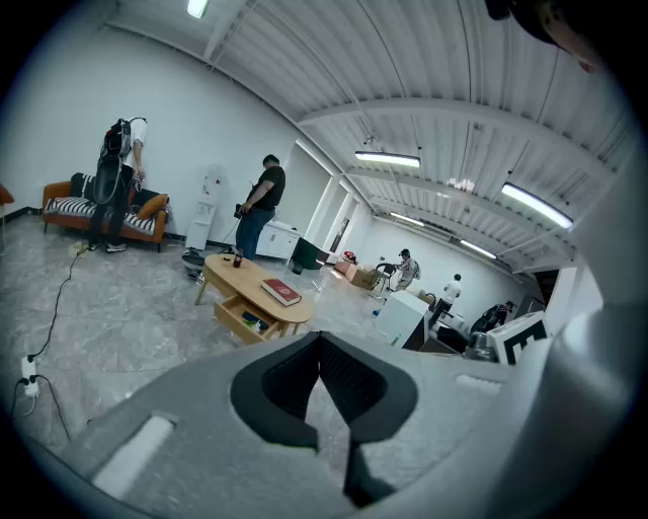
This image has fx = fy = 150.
I want to know how far the table at pixel (258,284) is from the camera. Reply in plain English. Answer: The camera depth at the table at pixel (258,284) is 1.13m.
What distance is pixel (235,251) from the camera at? Reply in plain English. Answer: Looking through the camera, pixel (235,251) is about 1.85m away.
which of pixel (299,313) and pixel (443,241) does the camera see from farther away
Reply in plain English. Answer: Of the pair pixel (299,313) and pixel (443,241), the one farther out is pixel (443,241).
Kindly provide the distance between the table at pixel (258,284) and pixel (351,296). Reply in plain English. Answer: In the real scene, the table at pixel (258,284) and pixel (351,296) are separated by 2.53m, point to point.
Is it pixel (393,320) or pixel (351,296) that's farther from the camera? Reply in plain English. Answer: When pixel (393,320) and pixel (351,296) are compared by camera distance, the farther is pixel (351,296).
Based on this photo, what's the distance between pixel (299,313) and pixel (393,320)? Reply in plain English. Answer: The estimated distance from pixel (393,320) to pixel (299,313) is 1.85m.
